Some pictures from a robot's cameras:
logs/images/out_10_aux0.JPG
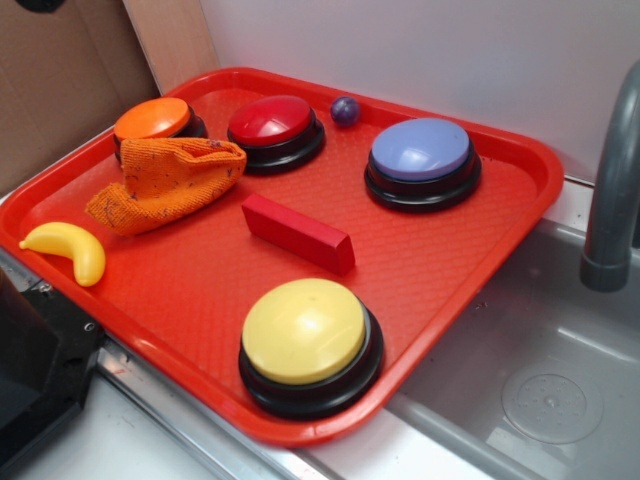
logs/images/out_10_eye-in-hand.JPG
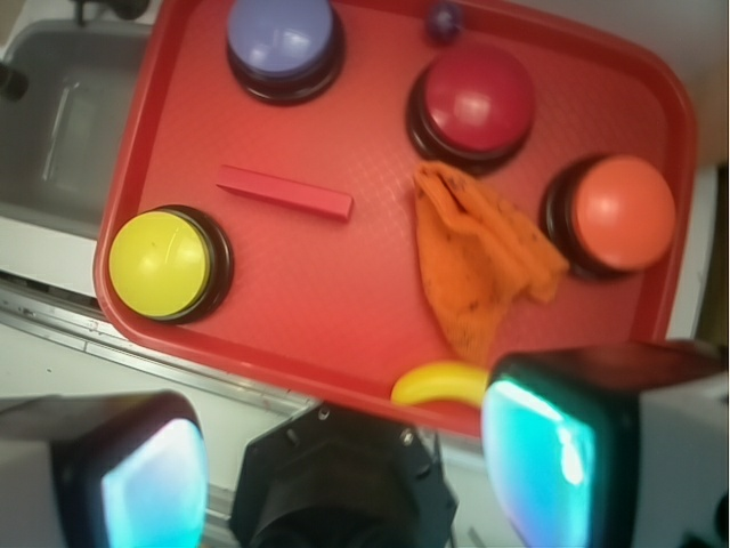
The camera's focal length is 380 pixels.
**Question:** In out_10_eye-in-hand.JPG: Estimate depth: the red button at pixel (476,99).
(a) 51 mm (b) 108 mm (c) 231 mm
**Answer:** c

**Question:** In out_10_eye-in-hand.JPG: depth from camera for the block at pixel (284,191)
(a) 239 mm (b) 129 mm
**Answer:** a

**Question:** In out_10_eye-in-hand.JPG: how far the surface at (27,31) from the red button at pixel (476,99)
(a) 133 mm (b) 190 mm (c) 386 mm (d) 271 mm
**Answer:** c

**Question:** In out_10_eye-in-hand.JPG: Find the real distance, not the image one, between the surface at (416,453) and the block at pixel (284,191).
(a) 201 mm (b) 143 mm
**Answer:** a

